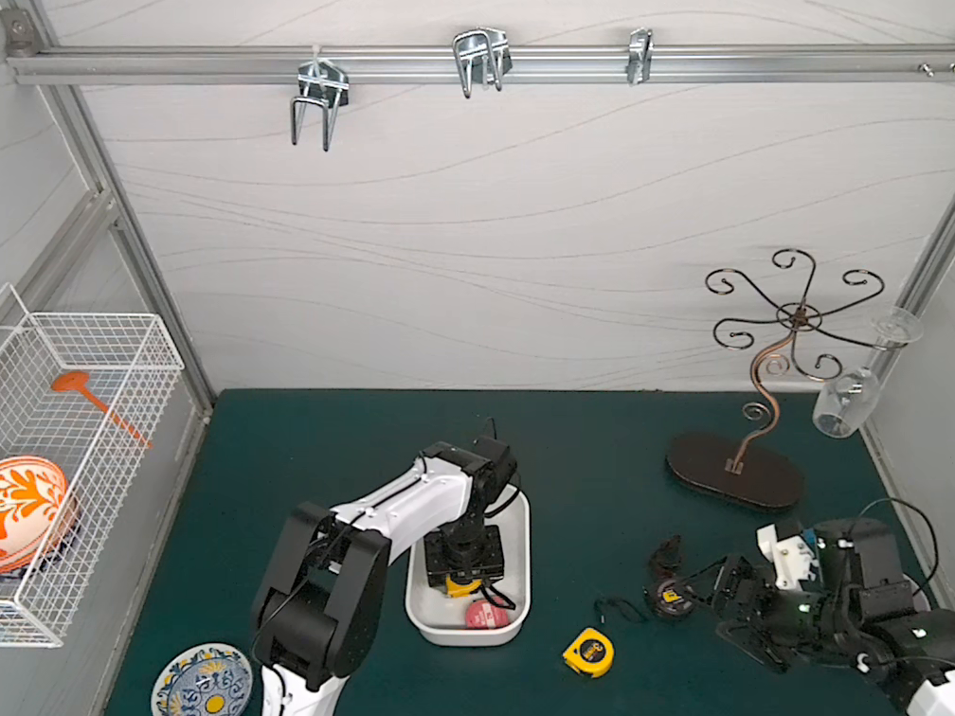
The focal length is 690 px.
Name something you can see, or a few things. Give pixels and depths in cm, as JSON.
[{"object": "blue yellow patterned bowl", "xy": [207, 686], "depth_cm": 88.4}, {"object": "copper hook stand dark base", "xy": [750, 466], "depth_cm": 111.0}]
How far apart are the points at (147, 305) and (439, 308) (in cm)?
44.8
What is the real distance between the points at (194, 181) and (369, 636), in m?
0.710
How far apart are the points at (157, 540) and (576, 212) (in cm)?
81.7
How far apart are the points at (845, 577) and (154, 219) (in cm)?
99.5
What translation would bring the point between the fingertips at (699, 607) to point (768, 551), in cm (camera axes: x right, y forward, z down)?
6.7, -3.1, -6.8
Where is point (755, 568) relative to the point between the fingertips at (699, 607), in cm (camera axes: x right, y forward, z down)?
3.4, -8.2, -5.7
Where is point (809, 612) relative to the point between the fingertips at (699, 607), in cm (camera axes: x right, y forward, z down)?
7.0, -12.7, -2.3
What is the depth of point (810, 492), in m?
1.096
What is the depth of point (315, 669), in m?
0.567
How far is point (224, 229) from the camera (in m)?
1.001
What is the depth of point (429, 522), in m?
0.680
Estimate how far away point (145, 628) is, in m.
0.946
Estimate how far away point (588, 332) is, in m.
1.188
